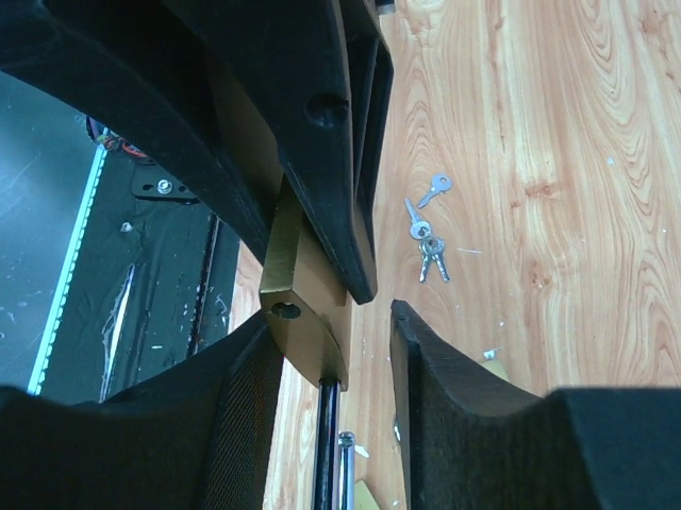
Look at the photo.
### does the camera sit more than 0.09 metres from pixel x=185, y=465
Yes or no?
no

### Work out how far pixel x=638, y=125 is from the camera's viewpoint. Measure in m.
approximately 0.45 metres

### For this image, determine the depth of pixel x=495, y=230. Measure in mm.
approximately 420 millimetres

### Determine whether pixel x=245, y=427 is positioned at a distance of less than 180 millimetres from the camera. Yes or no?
yes

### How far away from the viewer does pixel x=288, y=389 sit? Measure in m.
approximately 0.38 metres

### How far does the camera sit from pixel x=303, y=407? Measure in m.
approximately 0.37 metres

